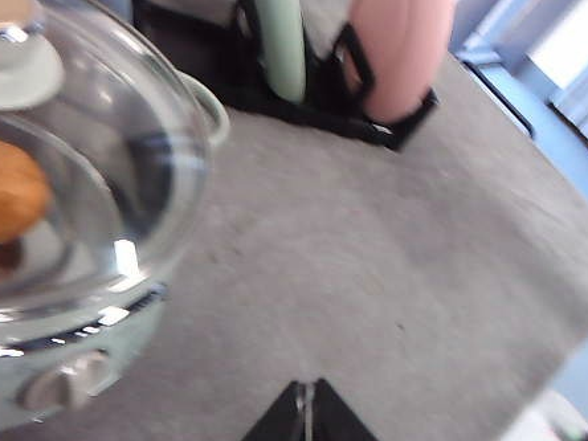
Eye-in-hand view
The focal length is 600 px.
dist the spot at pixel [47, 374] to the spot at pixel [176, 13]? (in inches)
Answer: 19.3
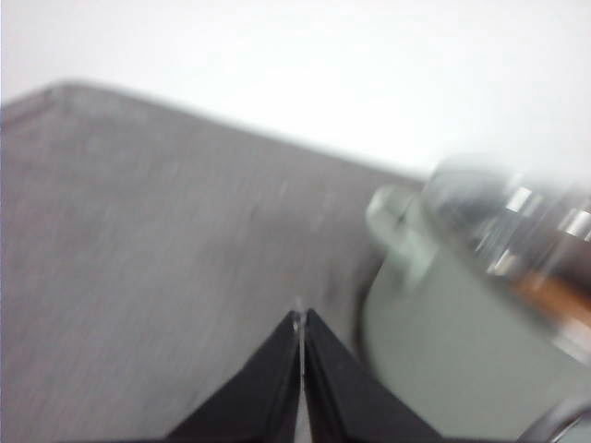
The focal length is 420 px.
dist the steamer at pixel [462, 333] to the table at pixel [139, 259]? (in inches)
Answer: 10.5
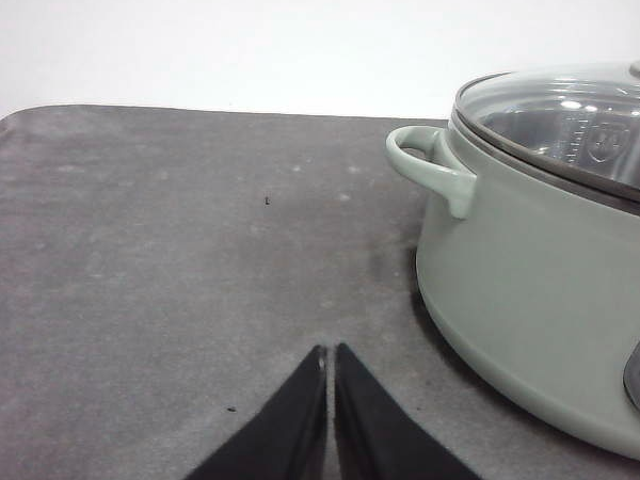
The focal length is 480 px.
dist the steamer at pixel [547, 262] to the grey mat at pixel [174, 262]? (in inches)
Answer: 10.6
